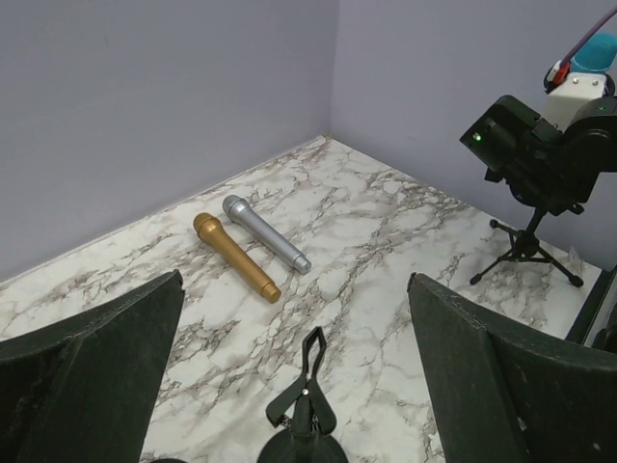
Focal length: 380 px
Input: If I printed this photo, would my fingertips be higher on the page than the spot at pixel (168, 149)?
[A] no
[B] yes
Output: A
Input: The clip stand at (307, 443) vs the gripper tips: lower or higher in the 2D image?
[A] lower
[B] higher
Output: A
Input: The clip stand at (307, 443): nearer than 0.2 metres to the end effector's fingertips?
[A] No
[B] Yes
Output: A
